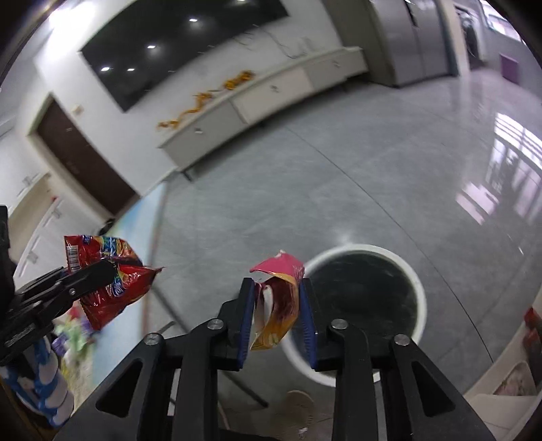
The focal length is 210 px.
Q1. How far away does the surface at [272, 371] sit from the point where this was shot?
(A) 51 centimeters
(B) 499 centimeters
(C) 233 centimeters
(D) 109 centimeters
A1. (A)

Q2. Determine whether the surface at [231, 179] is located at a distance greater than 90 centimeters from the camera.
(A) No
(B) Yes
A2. (B)

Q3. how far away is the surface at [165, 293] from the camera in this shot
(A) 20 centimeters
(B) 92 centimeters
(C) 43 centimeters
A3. (B)

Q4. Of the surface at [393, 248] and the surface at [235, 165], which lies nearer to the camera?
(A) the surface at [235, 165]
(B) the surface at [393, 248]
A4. (B)

